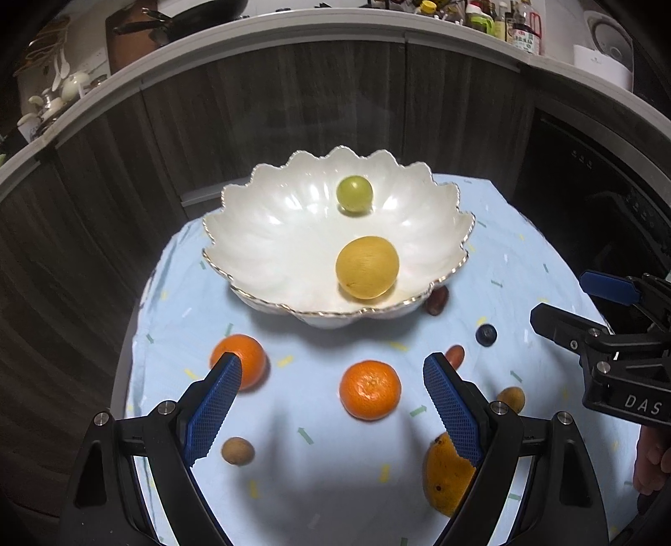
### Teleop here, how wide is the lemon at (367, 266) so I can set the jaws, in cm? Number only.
5.6

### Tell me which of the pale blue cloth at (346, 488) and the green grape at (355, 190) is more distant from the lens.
green grape

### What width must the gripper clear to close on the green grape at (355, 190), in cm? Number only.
4.6

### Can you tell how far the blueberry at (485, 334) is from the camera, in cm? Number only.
20.7

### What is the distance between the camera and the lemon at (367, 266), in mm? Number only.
209

